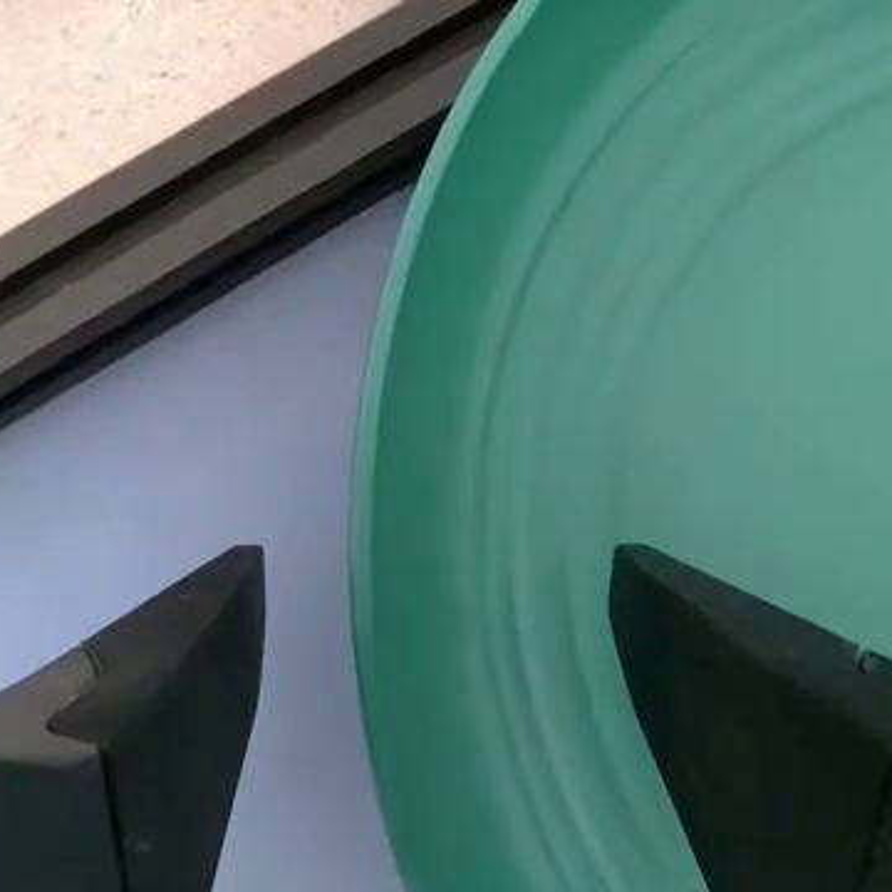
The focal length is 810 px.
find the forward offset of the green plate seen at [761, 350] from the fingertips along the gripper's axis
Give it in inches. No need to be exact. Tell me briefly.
1 inch from the fingertips.
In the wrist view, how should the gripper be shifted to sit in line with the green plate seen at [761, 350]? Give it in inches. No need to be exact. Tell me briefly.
About 2 inches to the right and 1 inch up.
